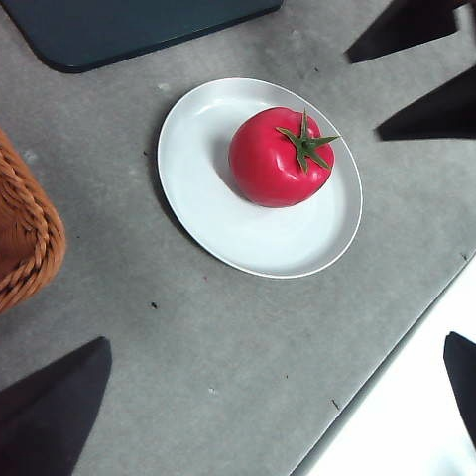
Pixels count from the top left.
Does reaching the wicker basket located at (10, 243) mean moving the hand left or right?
left

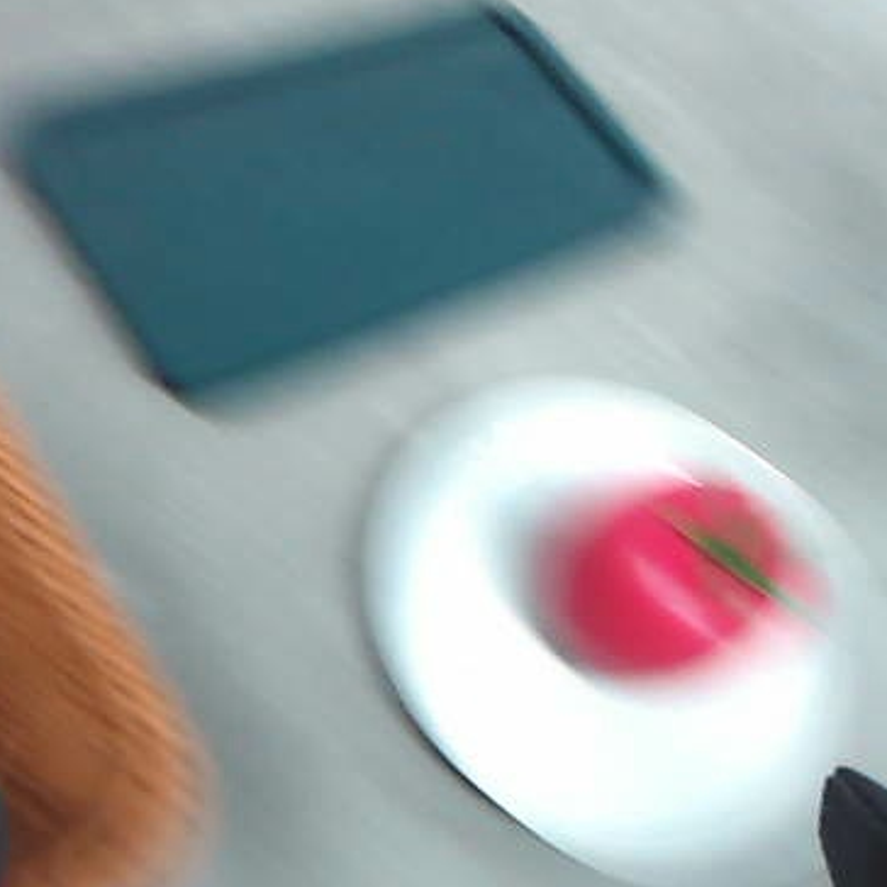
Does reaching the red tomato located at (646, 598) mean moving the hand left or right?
right

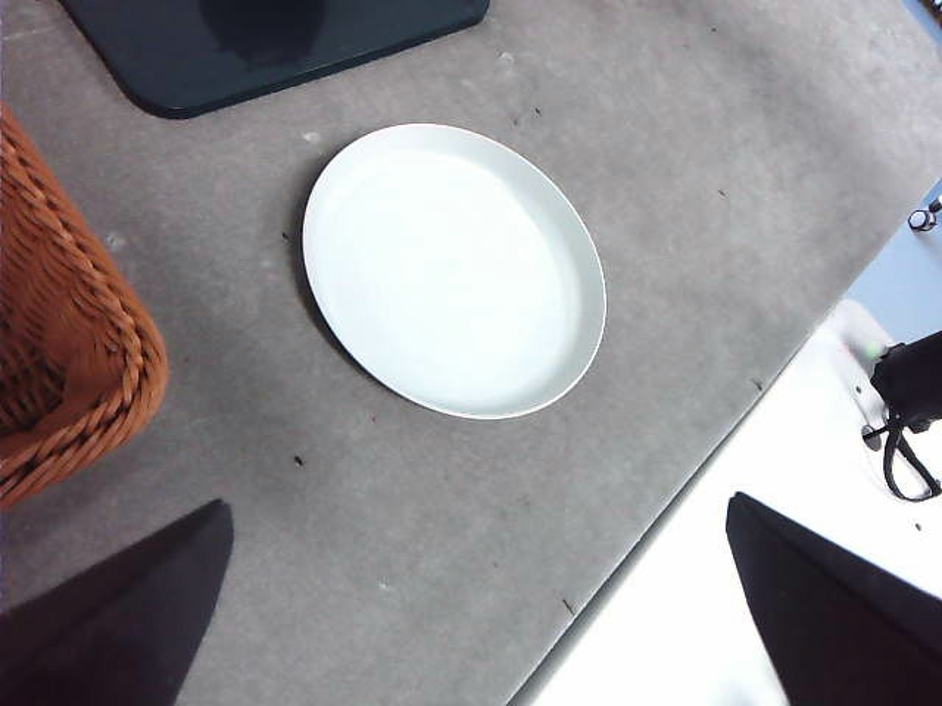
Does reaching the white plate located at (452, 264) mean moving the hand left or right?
left

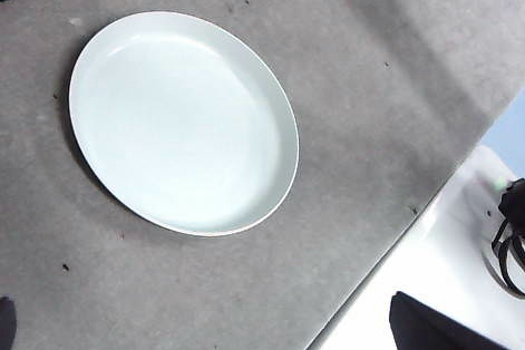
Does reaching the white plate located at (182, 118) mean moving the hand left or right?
left

